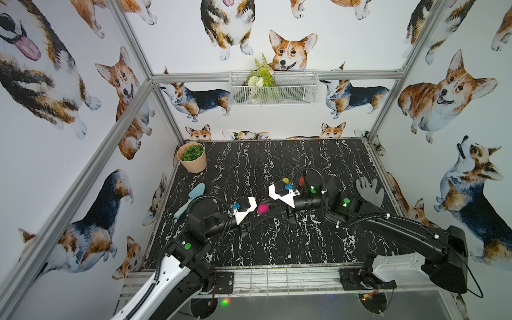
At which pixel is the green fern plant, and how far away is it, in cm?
(262, 76), 83.9 cm
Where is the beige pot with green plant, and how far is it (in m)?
(191, 155), 1.017 m
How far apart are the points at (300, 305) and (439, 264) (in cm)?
49.0
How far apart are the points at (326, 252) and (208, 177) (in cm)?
67.7
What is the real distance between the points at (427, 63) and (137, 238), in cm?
141.1
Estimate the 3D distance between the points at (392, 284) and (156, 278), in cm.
79.6
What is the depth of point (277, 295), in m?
0.74
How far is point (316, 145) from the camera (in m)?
1.22
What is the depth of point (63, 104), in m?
0.54
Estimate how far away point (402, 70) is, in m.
0.94
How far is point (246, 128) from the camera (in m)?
1.24
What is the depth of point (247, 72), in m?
0.90
